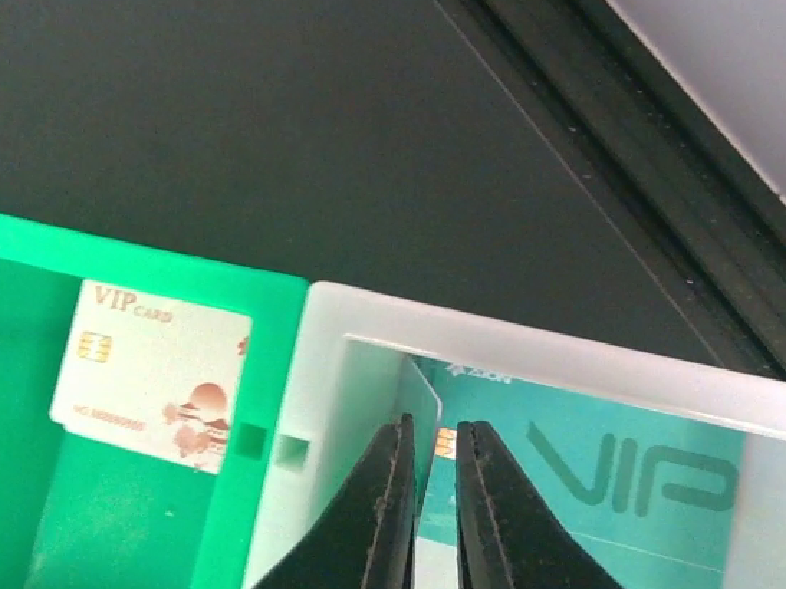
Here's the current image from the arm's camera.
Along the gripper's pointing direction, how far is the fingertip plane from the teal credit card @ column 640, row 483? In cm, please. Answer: 3.9 cm
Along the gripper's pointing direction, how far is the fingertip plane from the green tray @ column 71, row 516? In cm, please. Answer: 6.6 cm
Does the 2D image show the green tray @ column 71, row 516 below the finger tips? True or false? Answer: True
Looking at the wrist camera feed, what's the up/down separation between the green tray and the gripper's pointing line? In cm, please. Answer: Down 10.0 cm
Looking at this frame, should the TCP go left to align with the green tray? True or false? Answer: True
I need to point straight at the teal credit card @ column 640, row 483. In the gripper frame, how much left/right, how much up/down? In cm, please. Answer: Right 5.7 cm; down 5.1 cm
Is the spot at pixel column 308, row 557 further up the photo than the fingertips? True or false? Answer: False
